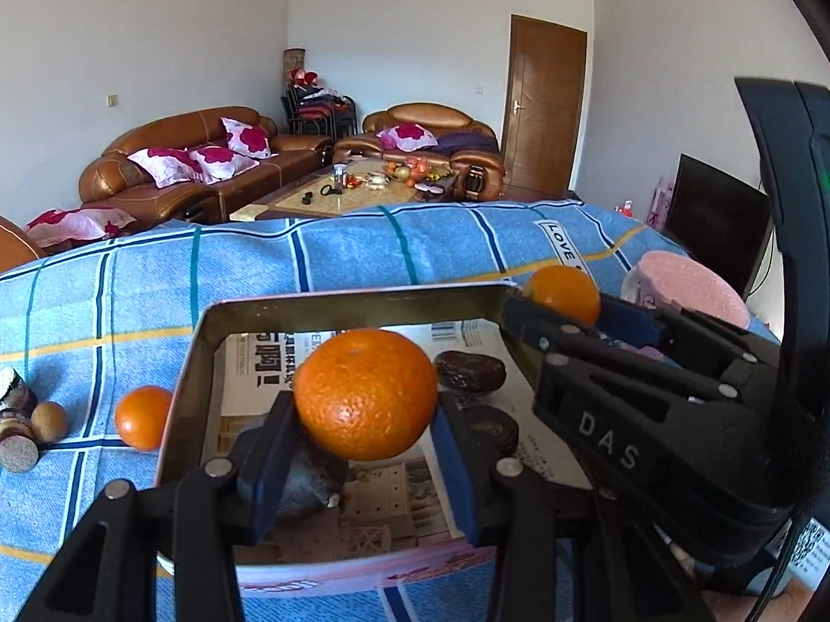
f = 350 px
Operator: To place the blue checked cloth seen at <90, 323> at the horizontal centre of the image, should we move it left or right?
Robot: right
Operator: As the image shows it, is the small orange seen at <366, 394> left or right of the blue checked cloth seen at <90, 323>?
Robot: right
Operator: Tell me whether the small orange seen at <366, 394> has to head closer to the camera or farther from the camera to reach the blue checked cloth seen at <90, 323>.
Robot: farther
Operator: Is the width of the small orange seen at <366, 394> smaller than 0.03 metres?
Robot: no
